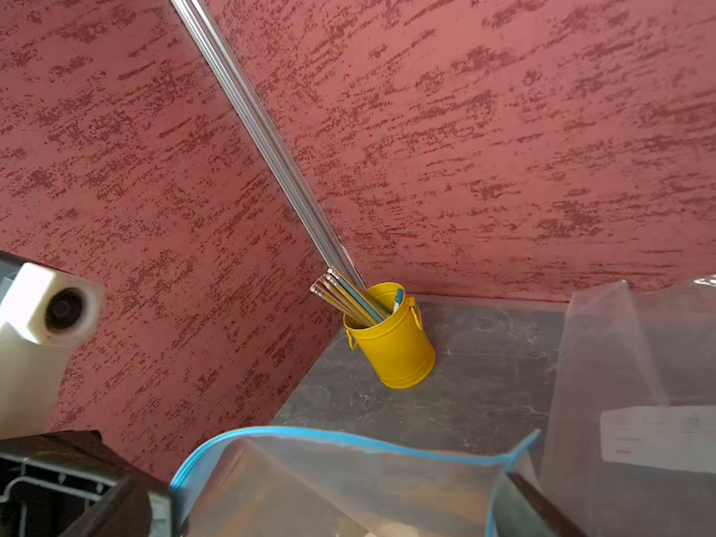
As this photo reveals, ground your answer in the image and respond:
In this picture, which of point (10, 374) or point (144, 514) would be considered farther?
point (10, 374)

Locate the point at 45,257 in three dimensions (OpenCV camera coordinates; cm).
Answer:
(-41.2, -1.3, 46.1)

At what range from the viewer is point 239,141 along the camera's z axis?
66.0 cm

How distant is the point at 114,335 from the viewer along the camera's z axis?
20.32 inches

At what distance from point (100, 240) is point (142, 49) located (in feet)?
0.898

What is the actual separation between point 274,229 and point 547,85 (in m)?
0.473

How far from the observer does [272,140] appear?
67.8 cm

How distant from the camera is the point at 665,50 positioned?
34.2cm

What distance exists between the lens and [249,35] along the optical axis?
576 mm

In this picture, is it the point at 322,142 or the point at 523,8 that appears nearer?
the point at 523,8

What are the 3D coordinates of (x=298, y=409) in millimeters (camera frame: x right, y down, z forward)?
(-101, 221, 620)

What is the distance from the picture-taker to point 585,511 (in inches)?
13.64

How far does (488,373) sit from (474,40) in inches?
14.28

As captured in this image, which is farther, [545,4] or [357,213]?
[357,213]

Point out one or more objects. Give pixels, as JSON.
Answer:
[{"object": "empty clear bag", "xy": [700, 391]}]

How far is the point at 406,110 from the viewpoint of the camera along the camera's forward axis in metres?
0.506

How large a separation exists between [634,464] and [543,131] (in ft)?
1.026

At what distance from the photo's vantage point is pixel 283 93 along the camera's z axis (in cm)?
61.1
